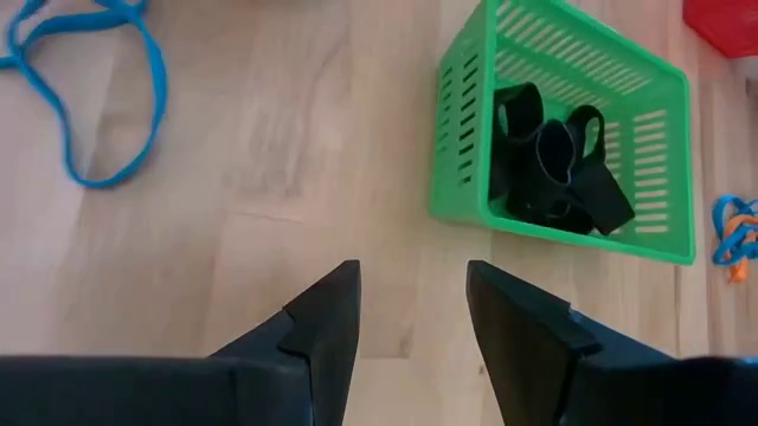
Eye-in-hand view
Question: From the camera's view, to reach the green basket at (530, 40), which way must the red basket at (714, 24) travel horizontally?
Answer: Left.

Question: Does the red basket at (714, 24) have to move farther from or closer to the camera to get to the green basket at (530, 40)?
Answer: Closer.

